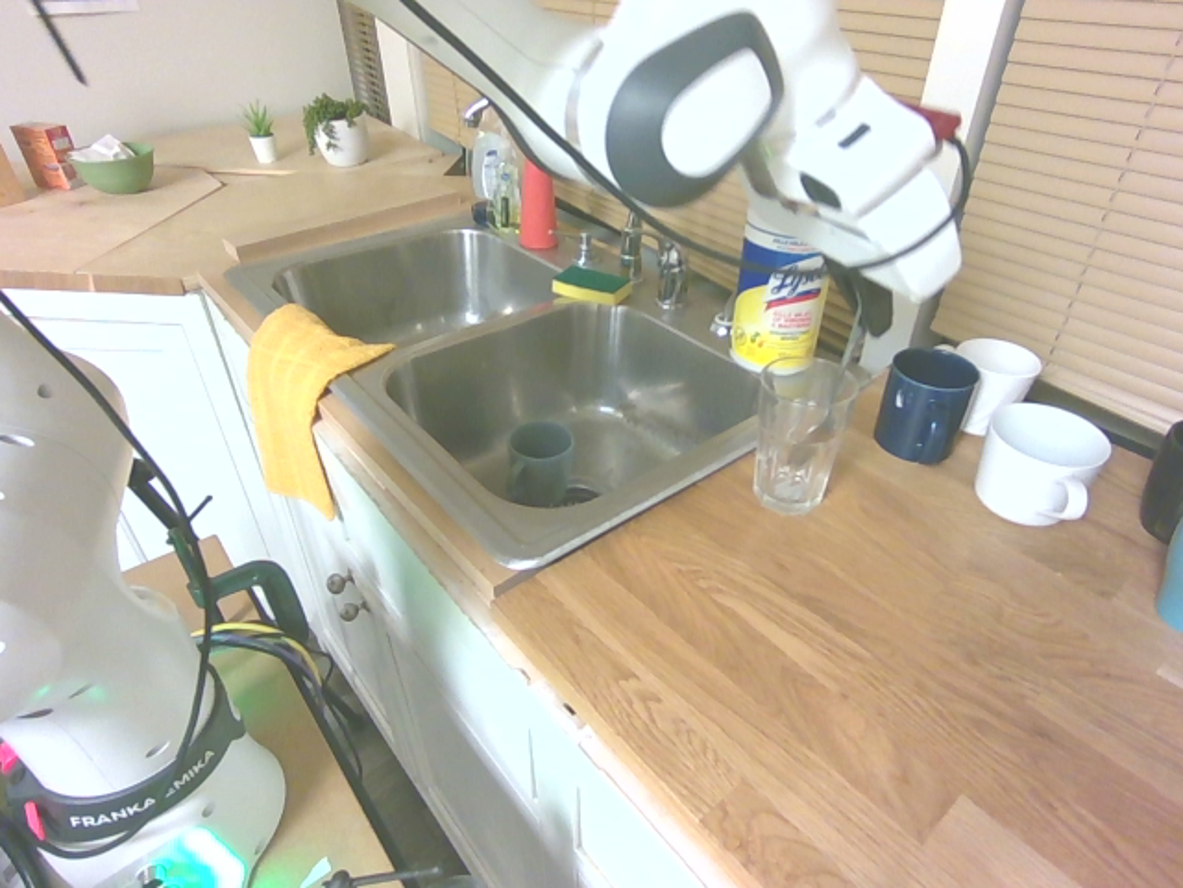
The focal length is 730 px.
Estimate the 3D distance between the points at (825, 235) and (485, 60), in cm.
25.4
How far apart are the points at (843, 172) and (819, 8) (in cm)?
8.6
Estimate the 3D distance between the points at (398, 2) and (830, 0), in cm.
23.3
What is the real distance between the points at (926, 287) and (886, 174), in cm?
7.9
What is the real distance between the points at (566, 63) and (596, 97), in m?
0.05
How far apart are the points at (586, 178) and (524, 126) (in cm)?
6.2
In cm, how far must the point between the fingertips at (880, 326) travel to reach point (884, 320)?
1.5
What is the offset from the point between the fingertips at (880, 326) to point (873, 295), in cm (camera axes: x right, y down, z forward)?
-2.3, -1.7, -4.3
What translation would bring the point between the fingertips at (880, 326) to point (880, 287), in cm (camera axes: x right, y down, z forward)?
-1.8, -2.2, -4.4
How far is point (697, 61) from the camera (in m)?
0.36
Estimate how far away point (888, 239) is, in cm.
42.4
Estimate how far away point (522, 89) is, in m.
0.45
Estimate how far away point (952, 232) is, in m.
0.43
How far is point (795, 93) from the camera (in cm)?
41.4
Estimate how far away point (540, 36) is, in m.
0.44
